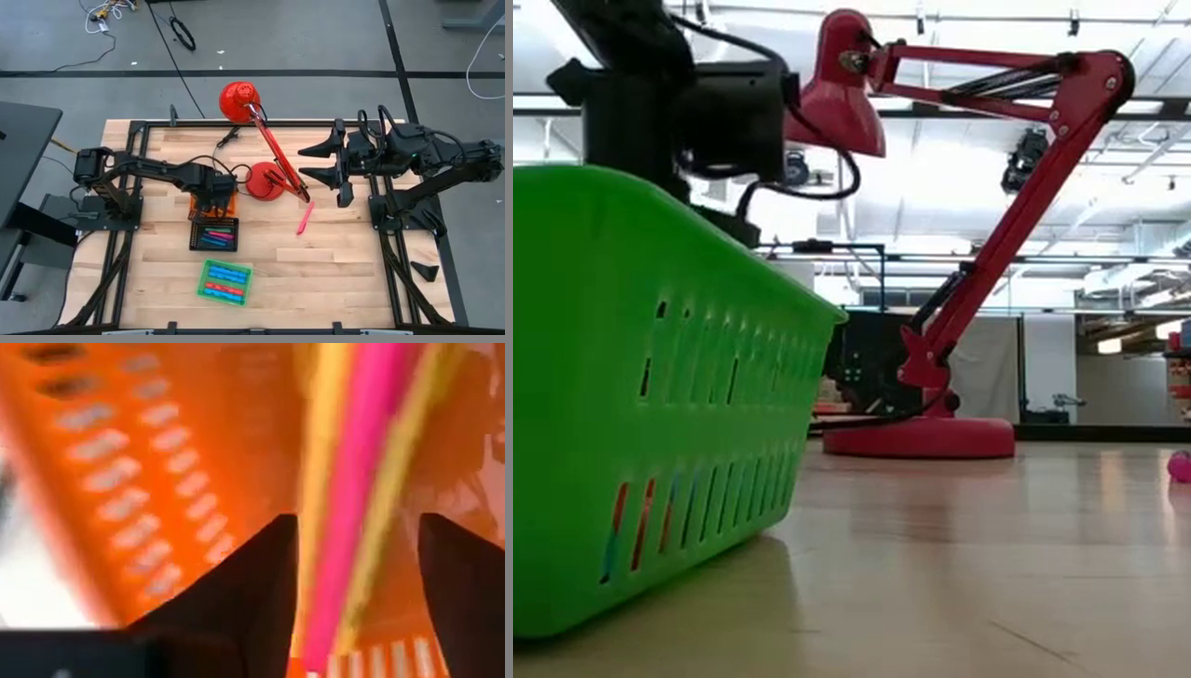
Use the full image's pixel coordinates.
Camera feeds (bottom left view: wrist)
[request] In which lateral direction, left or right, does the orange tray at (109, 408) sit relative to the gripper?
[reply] Confirmed: left.
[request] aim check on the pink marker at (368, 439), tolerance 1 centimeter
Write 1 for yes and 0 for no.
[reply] 0
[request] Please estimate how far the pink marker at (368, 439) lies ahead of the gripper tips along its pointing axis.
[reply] Looks like 1.2 centimeters.
